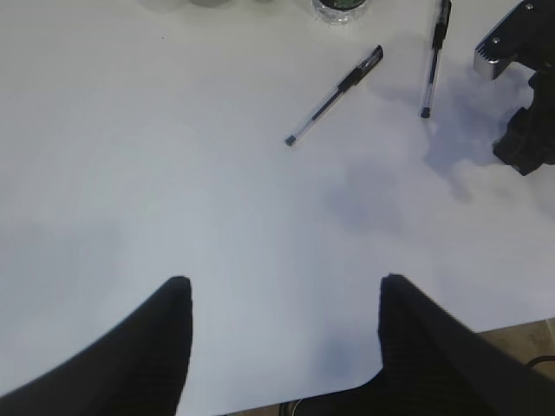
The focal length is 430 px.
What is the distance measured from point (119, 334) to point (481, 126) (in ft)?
1.465

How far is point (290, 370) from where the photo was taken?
1.235 ft

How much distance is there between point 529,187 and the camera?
1.417 ft

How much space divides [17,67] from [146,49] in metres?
0.130

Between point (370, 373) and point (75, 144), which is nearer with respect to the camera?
point (370, 373)

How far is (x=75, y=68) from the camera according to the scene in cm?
44.3

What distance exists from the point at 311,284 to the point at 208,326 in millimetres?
100

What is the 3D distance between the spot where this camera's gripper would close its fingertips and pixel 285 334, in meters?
0.280

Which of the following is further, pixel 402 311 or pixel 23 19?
pixel 23 19

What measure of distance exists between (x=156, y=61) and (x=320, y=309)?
0.302 m

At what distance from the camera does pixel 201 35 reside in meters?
0.460

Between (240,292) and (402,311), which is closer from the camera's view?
(402,311)

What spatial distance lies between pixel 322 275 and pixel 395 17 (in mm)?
297

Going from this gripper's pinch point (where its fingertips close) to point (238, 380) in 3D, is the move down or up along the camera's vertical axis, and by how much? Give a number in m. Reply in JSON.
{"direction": "down", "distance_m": 0.131}

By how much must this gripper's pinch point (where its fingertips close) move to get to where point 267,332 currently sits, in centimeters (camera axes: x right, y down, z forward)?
(-1.2, 9.3, 26.3)

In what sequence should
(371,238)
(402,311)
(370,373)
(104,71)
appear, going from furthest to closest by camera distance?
1. (104,71)
2. (371,238)
3. (370,373)
4. (402,311)

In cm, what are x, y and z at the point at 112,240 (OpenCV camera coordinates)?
(-15.4, 4.4, 39.9)

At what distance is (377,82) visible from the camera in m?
0.456

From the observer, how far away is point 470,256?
410 millimetres

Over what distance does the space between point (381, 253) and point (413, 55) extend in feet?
0.723

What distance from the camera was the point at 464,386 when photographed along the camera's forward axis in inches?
2.72

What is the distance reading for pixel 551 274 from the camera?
1.344ft

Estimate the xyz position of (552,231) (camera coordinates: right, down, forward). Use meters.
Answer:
(0.269, 0.037, 0.421)

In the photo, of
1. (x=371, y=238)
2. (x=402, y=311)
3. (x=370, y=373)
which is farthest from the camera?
(x=371, y=238)

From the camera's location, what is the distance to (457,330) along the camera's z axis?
8.7cm

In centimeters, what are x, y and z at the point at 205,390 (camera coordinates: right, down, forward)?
(-6.3, 16.9, 36.9)

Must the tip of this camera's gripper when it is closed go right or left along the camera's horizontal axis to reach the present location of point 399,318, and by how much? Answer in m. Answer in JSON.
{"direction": "right", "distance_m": 0.026}
